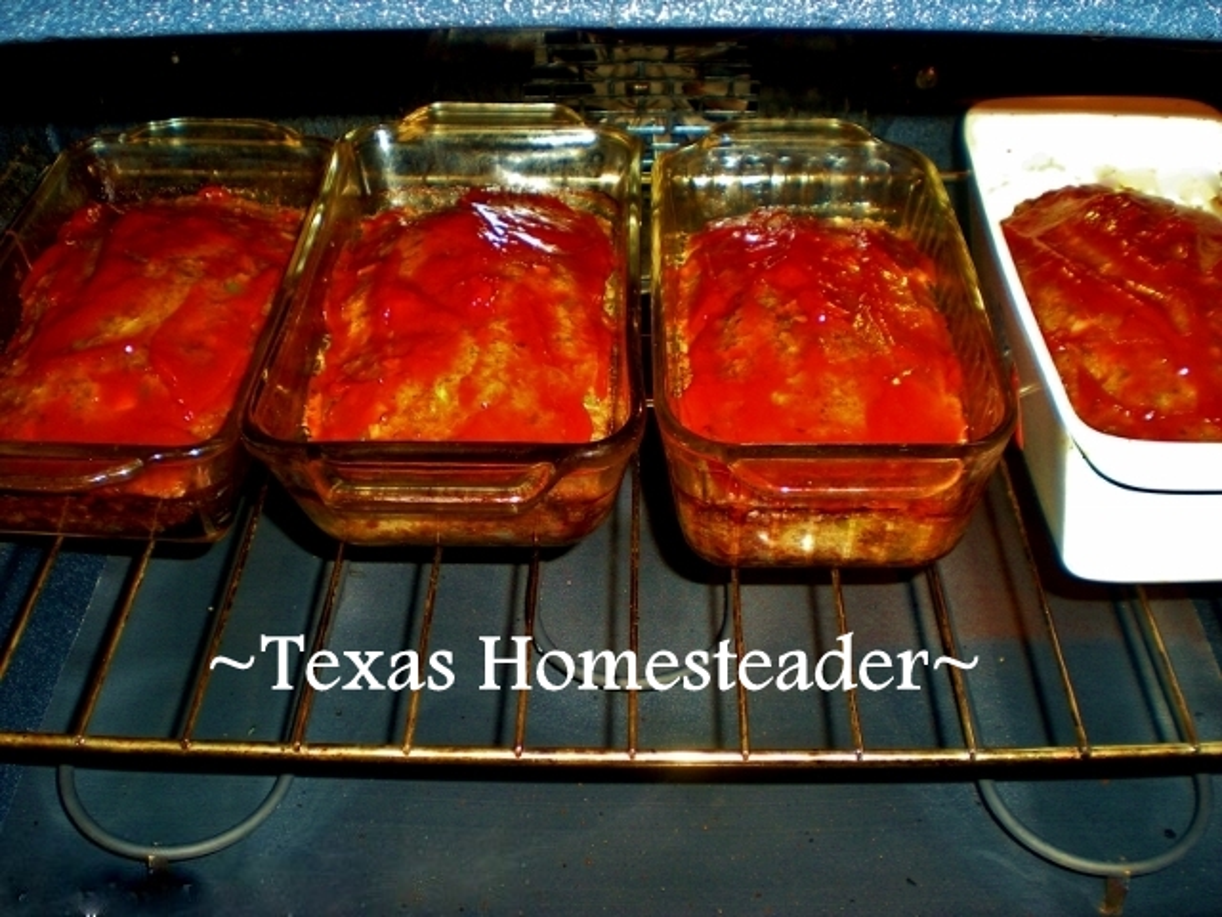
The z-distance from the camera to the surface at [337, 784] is 693 mm.
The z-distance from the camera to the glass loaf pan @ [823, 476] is 554 mm.
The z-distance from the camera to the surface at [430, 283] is 656 mm.
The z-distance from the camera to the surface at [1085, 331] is 616 mm.
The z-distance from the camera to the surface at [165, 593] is 749 mm.
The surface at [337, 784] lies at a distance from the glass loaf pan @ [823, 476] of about 287 mm.
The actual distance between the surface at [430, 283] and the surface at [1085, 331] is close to 278 mm.
